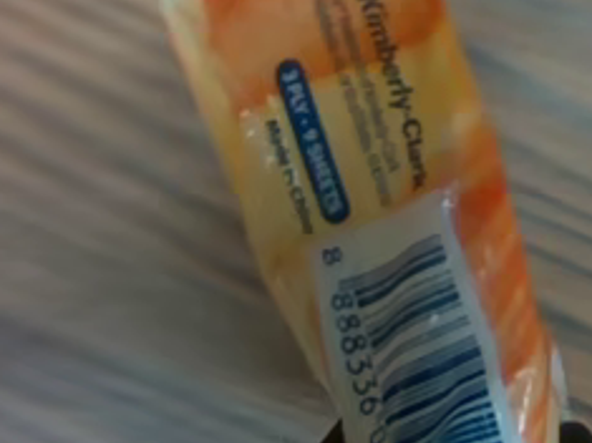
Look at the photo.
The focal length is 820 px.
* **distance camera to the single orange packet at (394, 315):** 7.6 cm
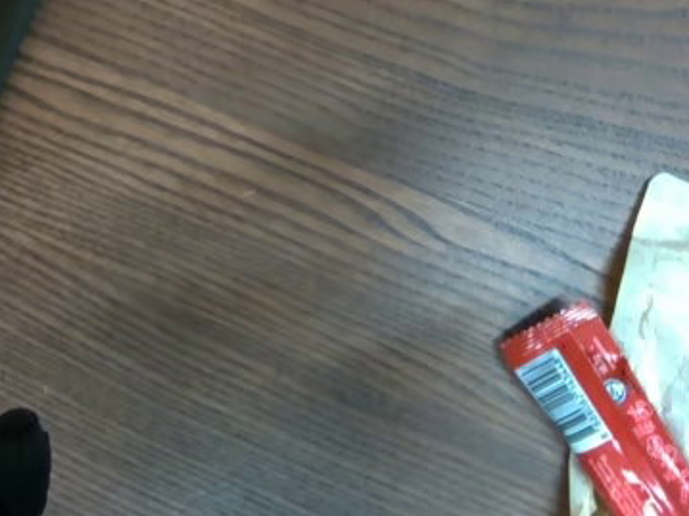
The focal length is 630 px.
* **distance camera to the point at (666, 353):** 20.0 cm
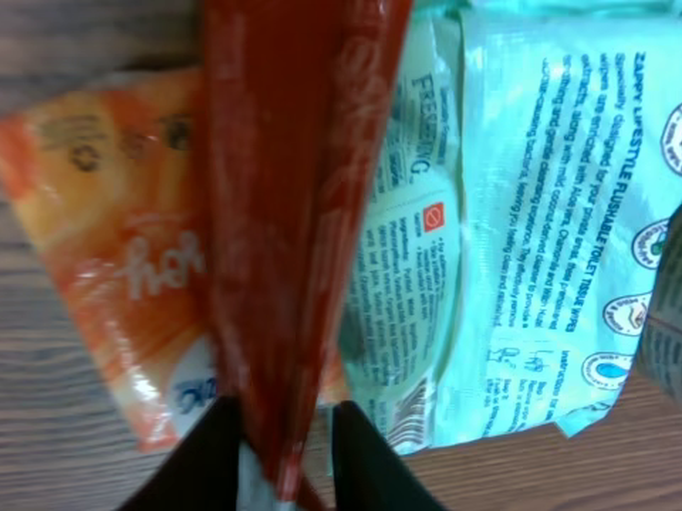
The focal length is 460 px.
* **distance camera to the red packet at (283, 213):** 7.9 cm
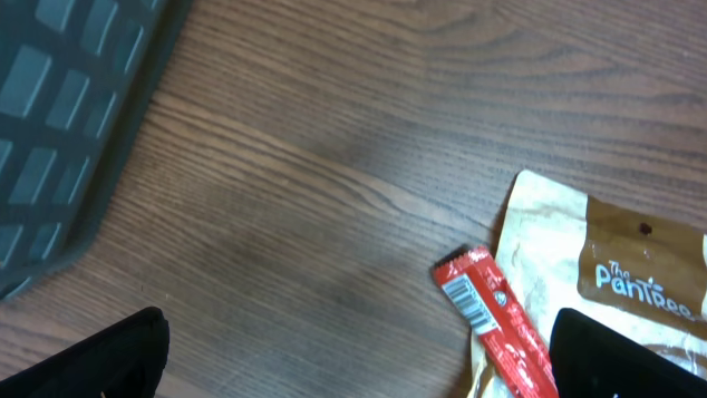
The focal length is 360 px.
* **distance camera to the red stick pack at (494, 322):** 19.9 cm
